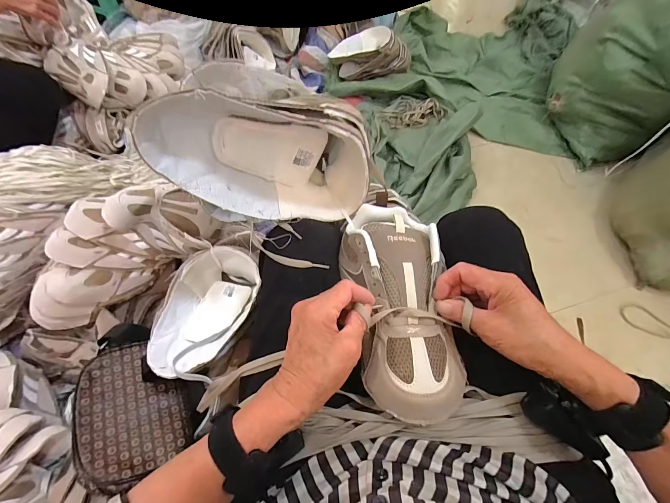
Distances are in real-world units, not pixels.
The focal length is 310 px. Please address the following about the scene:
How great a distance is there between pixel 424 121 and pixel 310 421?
1.064 metres

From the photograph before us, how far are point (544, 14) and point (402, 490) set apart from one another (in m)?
1.994

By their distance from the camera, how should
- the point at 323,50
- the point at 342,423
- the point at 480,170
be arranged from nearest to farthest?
the point at 342,423 < the point at 480,170 < the point at 323,50

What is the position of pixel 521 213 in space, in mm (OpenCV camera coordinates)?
(645, -132, 1064)

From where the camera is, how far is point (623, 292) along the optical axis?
0.843 m

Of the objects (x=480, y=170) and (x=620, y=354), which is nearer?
(x=620, y=354)

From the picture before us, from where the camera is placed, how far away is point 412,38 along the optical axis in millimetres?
1345

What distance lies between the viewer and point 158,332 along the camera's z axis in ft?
1.678

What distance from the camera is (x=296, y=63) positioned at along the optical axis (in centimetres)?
132.2

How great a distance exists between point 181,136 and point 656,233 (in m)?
1.112

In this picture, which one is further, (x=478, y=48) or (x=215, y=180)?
(x=478, y=48)

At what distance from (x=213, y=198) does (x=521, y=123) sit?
127.0 cm

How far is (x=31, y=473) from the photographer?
0.483m

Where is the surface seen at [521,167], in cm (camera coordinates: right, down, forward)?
(68.8, -31.1, 113.2)

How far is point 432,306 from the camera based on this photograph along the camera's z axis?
1.040 feet

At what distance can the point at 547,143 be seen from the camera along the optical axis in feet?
3.818

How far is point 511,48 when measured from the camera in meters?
1.381

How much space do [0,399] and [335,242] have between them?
2.072 ft

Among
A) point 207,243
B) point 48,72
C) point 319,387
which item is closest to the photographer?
point 319,387

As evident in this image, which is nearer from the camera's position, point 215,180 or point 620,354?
point 215,180

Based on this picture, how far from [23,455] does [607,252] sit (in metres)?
1.369

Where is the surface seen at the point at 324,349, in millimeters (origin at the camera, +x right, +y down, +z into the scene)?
(-9, 82, 256)

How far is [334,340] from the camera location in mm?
262
